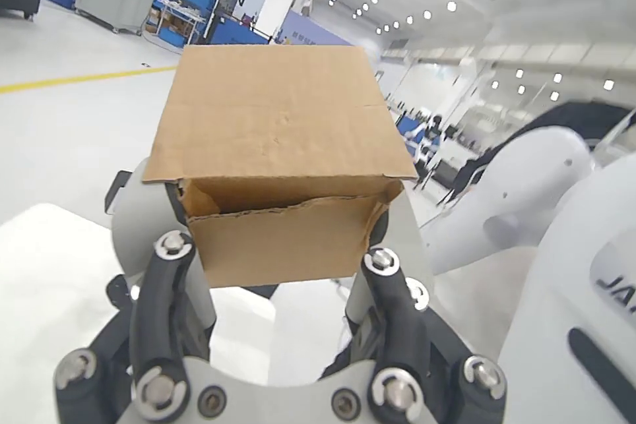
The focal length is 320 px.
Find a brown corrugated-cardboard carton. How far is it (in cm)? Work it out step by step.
Position in the image: (275, 126)
Edge pixels: (144, 168), (412, 161)
Apparent span = √((412 − 144)² + (168 − 161)²) = 268 px
Physical span ≈ 8.5 cm
Depth = focal length × physical span ÷ apparent span = 320 × 8.5 ÷ 268 = 10.1 cm
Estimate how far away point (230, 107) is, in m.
0.111
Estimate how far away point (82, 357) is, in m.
0.074
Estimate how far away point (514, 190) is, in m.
0.369
